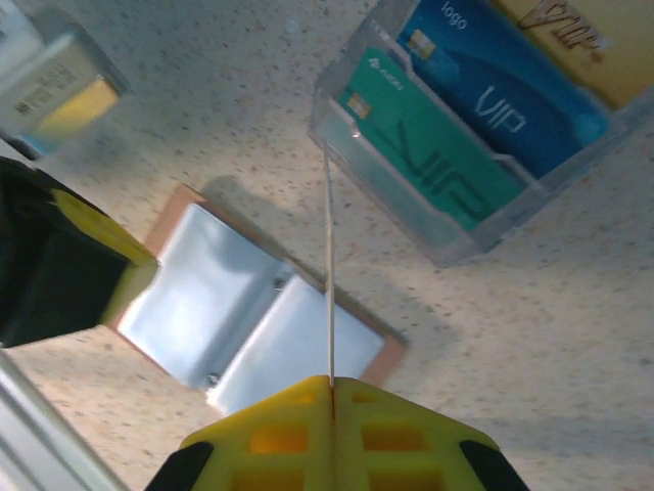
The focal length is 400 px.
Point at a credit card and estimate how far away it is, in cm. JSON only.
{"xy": [448, 168], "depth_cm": 17.4}
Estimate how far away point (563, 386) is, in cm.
21.0
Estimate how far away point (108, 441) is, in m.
0.263
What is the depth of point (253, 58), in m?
0.219
